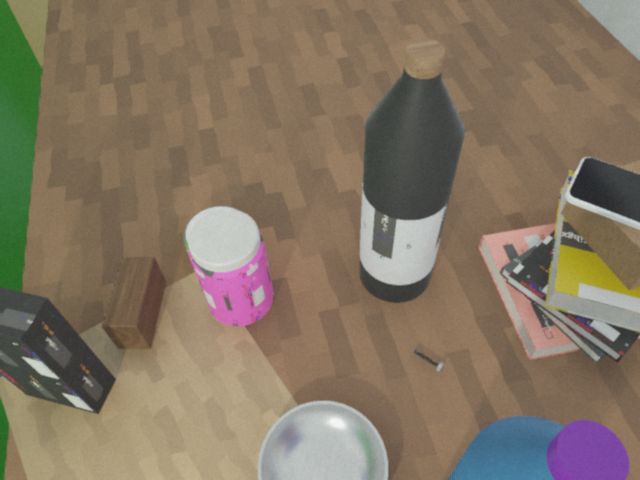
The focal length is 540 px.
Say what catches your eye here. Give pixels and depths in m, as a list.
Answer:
- bottle (408,176): 0.471 m
- block (135,303): 0.588 m

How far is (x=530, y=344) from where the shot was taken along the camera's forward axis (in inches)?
23.19

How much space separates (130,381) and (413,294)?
33.2 cm

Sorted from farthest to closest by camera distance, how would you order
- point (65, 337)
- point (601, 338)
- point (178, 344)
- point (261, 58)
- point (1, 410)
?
point (1, 410), point (261, 58), point (178, 344), point (601, 338), point (65, 337)

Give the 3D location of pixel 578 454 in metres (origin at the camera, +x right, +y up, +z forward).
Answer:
(0.113, -0.094, 0.237)

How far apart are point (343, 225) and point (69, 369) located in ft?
1.199

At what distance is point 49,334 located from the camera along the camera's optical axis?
46.8cm

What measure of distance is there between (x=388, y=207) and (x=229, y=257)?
0.163m

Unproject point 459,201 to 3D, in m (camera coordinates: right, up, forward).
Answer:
(0.189, 0.052, 0.733)

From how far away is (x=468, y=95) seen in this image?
866 mm

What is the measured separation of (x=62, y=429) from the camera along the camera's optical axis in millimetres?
564

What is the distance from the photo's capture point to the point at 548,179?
0.752 metres

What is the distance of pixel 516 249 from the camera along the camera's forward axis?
0.651 metres

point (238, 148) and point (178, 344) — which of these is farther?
point (238, 148)

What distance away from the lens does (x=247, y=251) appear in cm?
53.7

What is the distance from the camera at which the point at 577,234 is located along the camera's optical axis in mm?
587

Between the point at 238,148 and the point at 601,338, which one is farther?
the point at 238,148

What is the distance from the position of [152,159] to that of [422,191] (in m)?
0.470
